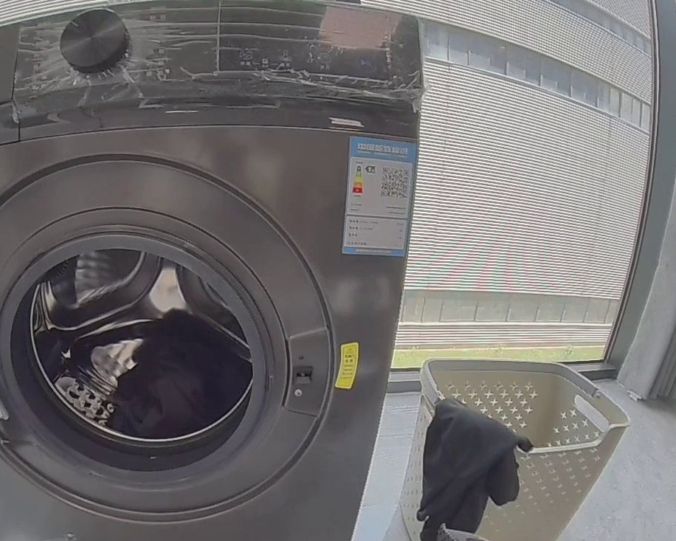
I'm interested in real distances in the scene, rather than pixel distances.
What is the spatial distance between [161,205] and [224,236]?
2.62 inches

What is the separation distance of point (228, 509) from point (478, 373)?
1.883ft

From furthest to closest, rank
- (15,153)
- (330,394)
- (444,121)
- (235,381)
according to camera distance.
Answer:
(444,121) > (235,381) > (330,394) > (15,153)

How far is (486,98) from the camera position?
1235 mm

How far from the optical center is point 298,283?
0.381 m

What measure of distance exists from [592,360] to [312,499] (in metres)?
1.762

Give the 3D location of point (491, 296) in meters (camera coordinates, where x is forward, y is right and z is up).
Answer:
(1.413, 0.565, -0.080)

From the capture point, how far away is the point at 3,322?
306 millimetres

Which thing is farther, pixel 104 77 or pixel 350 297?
pixel 350 297

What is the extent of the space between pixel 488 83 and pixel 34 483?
1533mm

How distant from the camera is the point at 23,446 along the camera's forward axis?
13.40 inches

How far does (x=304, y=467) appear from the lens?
43.0 cm

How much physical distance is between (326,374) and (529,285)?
4.210 ft

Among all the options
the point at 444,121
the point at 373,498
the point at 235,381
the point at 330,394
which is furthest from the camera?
the point at 444,121

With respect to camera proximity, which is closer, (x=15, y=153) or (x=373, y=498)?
(x=15, y=153)

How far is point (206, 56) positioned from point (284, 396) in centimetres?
34.6

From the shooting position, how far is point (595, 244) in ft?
4.952

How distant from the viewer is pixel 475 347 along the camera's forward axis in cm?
145.4

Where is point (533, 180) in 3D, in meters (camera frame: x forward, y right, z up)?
(1.347, 0.695, 0.332)

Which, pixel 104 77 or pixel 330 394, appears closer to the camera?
pixel 104 77

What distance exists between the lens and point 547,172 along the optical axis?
1360 millimetres

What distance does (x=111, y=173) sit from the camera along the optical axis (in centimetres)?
31.1

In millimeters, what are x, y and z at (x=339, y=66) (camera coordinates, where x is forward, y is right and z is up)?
(331, 7, 180)
